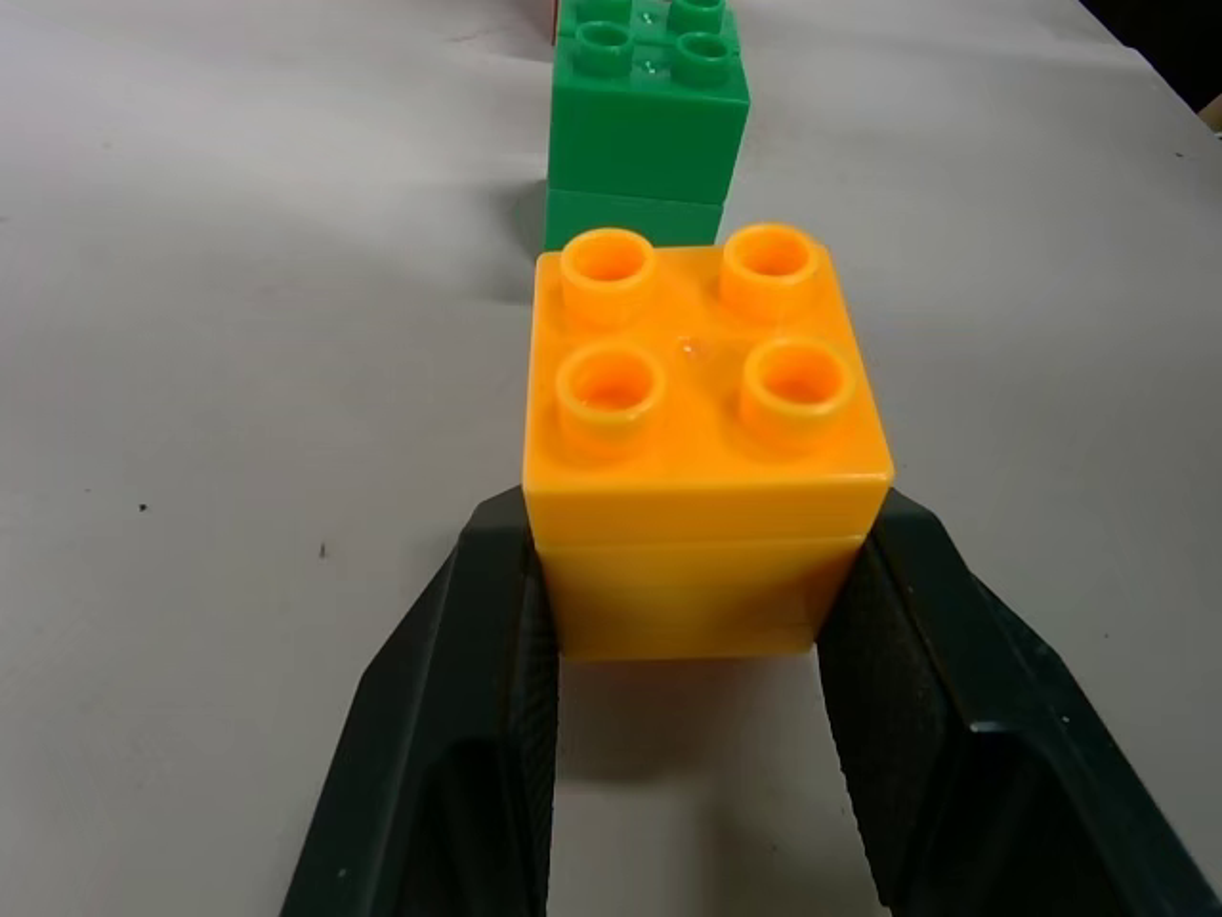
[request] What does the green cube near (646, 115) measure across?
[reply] 2.9 centimetres
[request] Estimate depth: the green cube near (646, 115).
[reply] 11.5 centimetres
